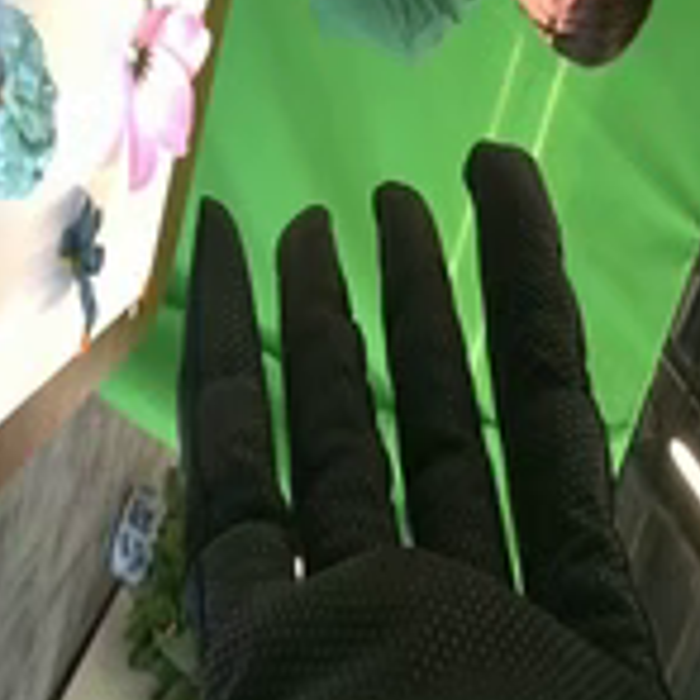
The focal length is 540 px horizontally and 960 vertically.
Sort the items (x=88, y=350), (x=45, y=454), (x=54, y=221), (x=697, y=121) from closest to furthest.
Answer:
(x=54, y=221), (x=88, y=350), (x=697, y=121), (x=45, y=454)

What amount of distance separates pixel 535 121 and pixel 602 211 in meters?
0.225

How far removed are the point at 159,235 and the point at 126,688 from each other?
2.655 m

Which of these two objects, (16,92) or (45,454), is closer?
(16,92)

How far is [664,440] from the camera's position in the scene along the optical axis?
2.438m

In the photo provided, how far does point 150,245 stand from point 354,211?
0.955 m

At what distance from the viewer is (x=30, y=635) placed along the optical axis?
2.165 metres

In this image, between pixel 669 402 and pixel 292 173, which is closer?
pixel 292 173

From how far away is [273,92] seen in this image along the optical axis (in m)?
1.360

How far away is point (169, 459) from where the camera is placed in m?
3.101

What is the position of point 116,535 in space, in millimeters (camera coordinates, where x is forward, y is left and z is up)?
(2841, 1149, -517)

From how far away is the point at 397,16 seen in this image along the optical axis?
830 mm

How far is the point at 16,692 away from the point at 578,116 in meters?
2.248

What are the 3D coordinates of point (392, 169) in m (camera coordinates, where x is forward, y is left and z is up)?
(1.360, -0.112, 0.260)

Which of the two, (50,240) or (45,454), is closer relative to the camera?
(50,240)

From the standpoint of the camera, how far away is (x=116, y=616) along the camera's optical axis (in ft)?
9.649

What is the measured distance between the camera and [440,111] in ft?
4.350

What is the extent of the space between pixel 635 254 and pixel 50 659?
240.7 cm

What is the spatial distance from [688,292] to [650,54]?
164.5 centimetres

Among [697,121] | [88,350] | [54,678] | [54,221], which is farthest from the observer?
[54,678]

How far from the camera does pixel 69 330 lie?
1.207 feet

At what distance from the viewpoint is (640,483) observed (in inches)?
98.29

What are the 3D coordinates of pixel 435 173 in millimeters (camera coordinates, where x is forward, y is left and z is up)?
(1353, -221, 254)
